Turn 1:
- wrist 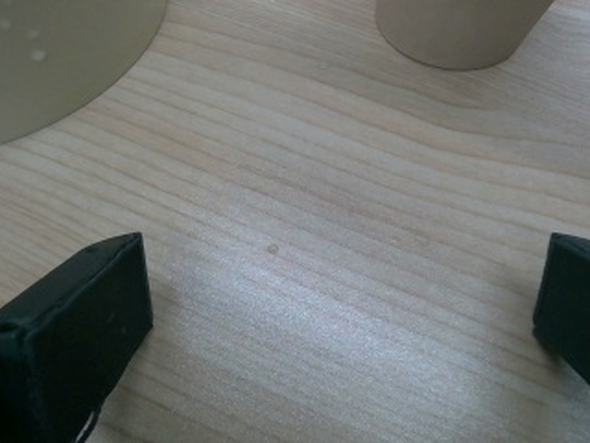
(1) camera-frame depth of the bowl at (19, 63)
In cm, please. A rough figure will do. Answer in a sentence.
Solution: The depth is 11 centimeters.
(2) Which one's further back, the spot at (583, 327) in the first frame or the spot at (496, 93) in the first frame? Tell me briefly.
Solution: the spot at (496, 93) in the first frame
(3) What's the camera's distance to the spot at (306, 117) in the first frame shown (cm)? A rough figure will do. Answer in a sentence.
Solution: The spot at (306, 117) in the first frame shown sits about 12 centimeters away.
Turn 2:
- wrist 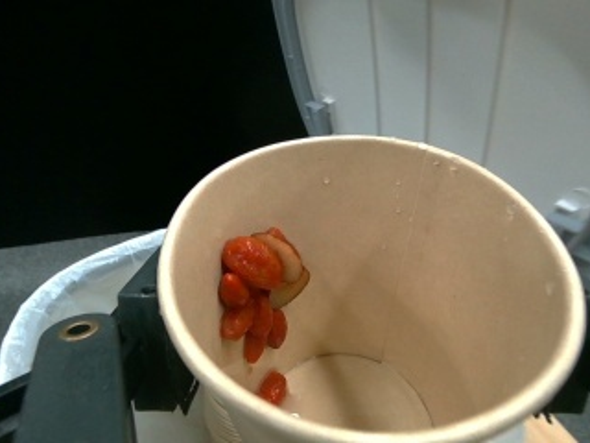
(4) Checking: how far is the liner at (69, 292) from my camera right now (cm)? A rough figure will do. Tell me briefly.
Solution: Roughly 20 centimeters from the viewpoint.
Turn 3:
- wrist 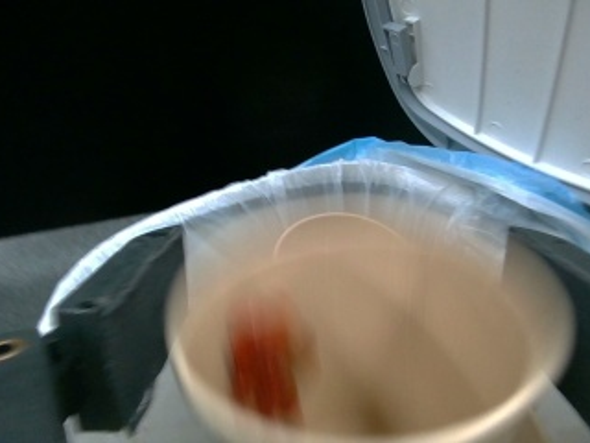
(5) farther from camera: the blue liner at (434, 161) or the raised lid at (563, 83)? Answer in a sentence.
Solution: I'd go with the blue liner.
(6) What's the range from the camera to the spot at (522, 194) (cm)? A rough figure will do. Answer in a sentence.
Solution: That's 17 centimeters.
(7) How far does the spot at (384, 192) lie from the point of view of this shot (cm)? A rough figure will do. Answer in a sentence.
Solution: It's 23 centimeters away.
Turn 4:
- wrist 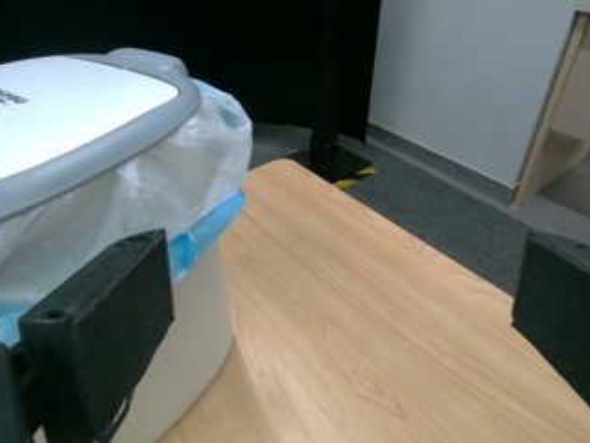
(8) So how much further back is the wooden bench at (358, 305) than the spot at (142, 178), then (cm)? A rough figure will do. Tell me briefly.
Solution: Estimated 23 centimeters.
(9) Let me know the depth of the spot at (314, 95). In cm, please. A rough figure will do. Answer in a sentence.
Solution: The camera is 163 centimeters from the spot at (314, 95).
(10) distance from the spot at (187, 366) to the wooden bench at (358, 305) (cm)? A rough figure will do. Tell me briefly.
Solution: About 19 centimeters.
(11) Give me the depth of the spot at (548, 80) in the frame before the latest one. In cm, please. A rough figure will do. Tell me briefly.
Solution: Close to 15 centimeters.
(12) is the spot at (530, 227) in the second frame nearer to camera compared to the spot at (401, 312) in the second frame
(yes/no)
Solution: Yes
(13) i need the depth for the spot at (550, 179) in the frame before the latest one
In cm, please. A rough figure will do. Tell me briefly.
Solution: Depth: 17 centimeters.
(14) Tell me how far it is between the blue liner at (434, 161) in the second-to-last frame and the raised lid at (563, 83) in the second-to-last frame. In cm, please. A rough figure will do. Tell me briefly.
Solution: Looks like 7 centimeters.
